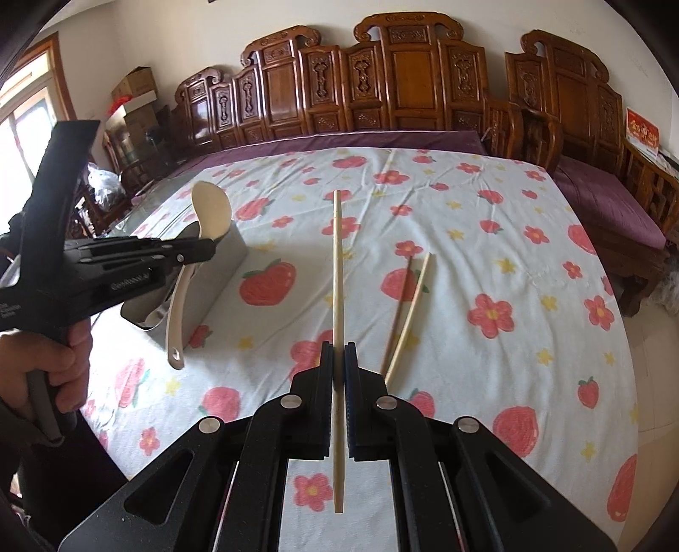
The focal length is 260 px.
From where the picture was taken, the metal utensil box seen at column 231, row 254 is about 34.7 cm away.
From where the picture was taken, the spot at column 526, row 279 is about 26.1 cm away.
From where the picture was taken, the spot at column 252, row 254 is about 38.0 cm away.
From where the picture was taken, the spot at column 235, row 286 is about 33.9 cm away.
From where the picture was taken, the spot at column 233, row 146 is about 142.8 cm away.
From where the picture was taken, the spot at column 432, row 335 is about 24.2 cm away.
